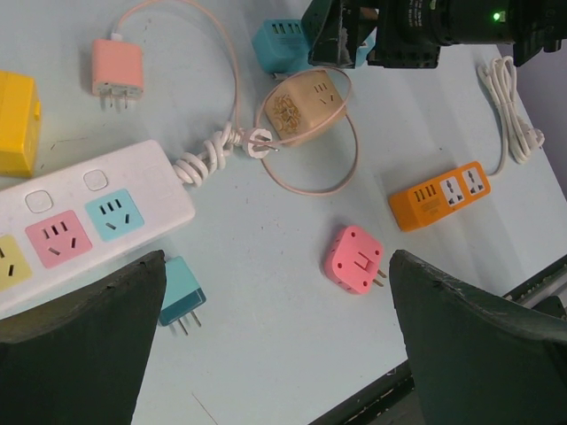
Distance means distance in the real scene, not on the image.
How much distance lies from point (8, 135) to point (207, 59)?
0.217 m

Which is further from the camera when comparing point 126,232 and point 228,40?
point 228,40

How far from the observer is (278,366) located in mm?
355

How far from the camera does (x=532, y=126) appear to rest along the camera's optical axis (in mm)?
660

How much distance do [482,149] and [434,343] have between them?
566mm

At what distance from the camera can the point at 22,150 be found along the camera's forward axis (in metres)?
0.256

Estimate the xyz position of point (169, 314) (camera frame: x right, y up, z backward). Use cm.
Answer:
(-9.0, -8.1, -29.9)

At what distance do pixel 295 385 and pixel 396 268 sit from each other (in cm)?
26.0

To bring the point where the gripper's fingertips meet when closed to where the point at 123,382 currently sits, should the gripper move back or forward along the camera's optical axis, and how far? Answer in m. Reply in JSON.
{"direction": "back", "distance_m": 0.041}

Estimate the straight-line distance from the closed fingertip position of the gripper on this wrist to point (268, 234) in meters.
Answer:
0.237

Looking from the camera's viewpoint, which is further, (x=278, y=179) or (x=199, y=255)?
(x=278, y=179)

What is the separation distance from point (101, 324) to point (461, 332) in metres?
0.088

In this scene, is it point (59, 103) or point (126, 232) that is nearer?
point (126, 232)

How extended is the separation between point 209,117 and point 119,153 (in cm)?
11.1

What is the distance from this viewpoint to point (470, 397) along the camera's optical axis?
87mm

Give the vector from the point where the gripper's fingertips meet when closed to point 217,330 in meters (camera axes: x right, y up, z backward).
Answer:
(-0.056, -0.086, -0.189)

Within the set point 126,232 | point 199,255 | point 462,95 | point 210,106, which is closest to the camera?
point 126,232

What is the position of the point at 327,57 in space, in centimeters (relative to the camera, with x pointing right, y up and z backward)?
(4.2, 14.9, -36.5)

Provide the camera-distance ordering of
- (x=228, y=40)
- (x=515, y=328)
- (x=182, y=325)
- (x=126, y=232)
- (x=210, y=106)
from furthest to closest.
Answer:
(x=228, y=40), (x=210, y=106), (x=182, y=325), (x=126, y=232), (x=515, y=328)

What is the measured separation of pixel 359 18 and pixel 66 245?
31.0cm

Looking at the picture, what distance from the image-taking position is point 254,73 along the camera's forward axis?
429 mm

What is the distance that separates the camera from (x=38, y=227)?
0.884 ft

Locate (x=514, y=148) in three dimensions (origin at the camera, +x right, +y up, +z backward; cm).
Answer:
(37.3, 10.4, -61.4)

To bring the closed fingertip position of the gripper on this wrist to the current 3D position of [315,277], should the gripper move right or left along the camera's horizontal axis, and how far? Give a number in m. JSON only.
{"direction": "right", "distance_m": 0.036}

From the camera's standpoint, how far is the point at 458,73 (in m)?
0.613

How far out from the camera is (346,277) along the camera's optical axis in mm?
395

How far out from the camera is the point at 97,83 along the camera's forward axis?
0.325 metres
